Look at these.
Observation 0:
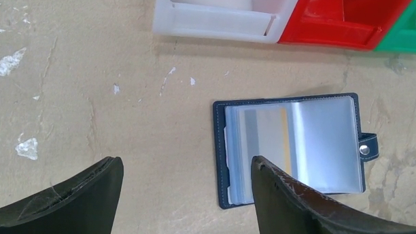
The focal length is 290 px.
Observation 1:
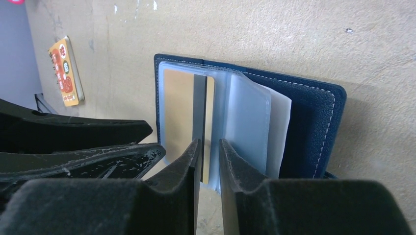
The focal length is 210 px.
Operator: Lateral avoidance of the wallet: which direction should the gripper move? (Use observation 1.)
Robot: left
